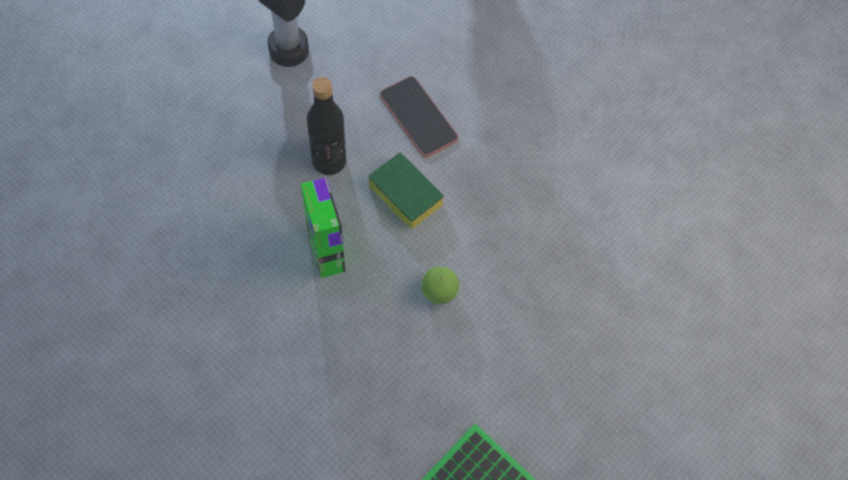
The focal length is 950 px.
Are the camera and the sponge at 405,190 separated by more than 3 m? -> Nope
Please compute the straight-line distance between the sponge at 405,190 and the surface at 296,14. Measure in m. -> 0.36
Depth estimate for the bottle at 326,130, please. Measure in m. -> 1.51
Which is nearer to the camera, would you say: the box at 323,227 or the surface at 825,27? -> box at 323,227
How far does the camera sit from the phone at 418,116? Measure in m. -> 1.69
Let me know the depth of the surface at 296,14. Measure in m. -> 1.62
